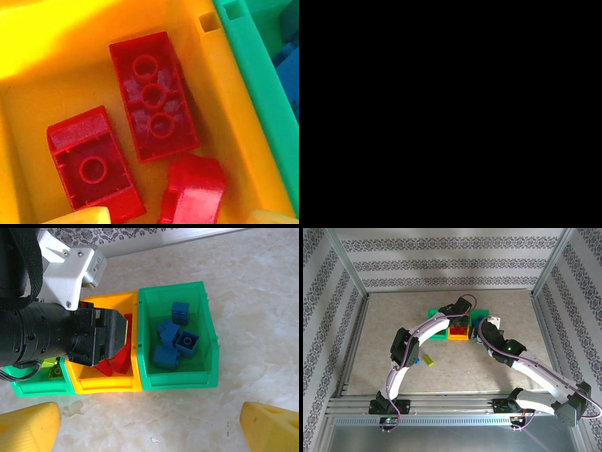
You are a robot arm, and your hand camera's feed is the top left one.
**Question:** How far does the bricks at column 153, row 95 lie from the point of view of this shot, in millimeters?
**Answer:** Roughly 174 millimeters from the viewpoint.

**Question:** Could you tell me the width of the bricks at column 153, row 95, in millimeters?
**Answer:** I'd put it at 32 millimeters.

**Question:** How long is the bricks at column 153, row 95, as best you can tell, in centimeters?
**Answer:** Maybe 6 centimeters.

